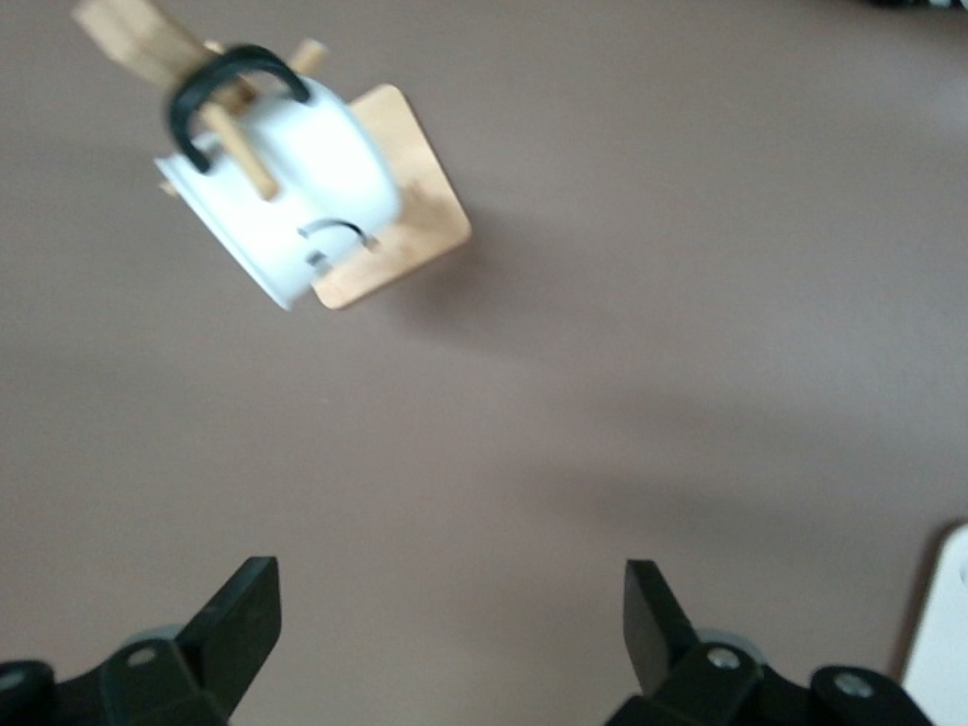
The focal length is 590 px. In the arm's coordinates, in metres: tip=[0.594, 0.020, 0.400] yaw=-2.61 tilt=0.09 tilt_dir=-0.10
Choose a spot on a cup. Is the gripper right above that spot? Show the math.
Cup: at (303, 168)
Going straight down, the gripper lands at: (508, 417)
Error right in the picture ≈ -0.082 m
Error up in the picture ≈ 0.153 m
Picture right, in the arm's axes = (cos(yaw), sin(yaw)) = (cos(-2.61), sin(-2.61)) = (-0.862, -0.507)
Picture up, in the arm's axes = (-sin(yaw), cos(yaw)) = (0.507, -0.862)
Move = error right * picture right + error up * picture up = -0.082 * (-0.862, -0.507) + 0.153 * (0.507, -0.862) = (0.148, -0.090) m
Target = tip + move = (0.594, 0.020) + (0.148, -0.090) = (0.742, -0.070) m
Distance to move = sqrt(0.148^2 + (-0.090)^2) = 0.173 m
Lined up (within 0.02 m)? 0.173 >= 0.02, so no
